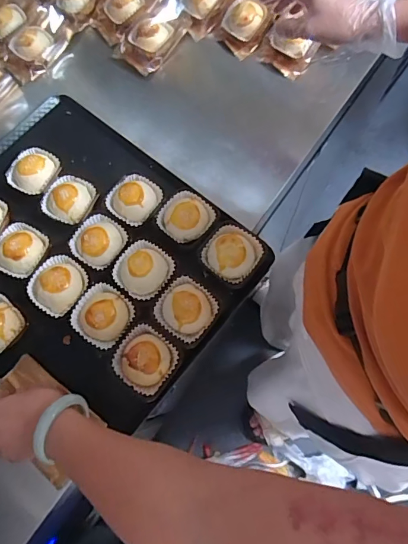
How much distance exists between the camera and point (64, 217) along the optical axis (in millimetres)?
566

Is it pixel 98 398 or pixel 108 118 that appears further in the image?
pixel 108 118

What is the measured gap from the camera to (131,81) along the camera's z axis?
672 millimetres

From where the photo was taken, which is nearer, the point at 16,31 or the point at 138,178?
the point at 138,178

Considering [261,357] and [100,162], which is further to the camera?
[261,357]

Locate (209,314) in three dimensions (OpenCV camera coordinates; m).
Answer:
(0.006, 0.049, 0.523)

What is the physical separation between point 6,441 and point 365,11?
583 millimetres

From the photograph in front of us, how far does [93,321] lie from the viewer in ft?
1.68

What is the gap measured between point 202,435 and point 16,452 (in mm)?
904

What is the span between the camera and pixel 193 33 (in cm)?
69.4

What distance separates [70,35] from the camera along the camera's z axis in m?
0.71

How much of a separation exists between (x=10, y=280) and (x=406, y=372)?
492 mm

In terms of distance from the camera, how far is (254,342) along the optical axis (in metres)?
1.39

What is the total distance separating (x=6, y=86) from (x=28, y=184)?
22.3 cm

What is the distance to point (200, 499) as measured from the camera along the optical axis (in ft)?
0.94

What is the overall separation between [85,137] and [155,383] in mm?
385

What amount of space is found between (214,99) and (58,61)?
0.30 metres

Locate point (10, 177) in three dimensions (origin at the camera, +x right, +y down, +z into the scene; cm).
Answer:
(-29.0, -14.2, 60.0)

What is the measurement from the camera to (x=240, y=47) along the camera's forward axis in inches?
26.67

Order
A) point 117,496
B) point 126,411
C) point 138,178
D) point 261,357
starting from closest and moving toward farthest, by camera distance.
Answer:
point 117,496, point 126,411, point 138,178, point 261,357

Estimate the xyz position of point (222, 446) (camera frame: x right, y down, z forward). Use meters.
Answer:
(0.050, 0.494, 1.294)

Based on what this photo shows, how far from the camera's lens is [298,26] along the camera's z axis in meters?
0.45

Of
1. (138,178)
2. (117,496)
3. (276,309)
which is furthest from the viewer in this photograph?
(276,309)
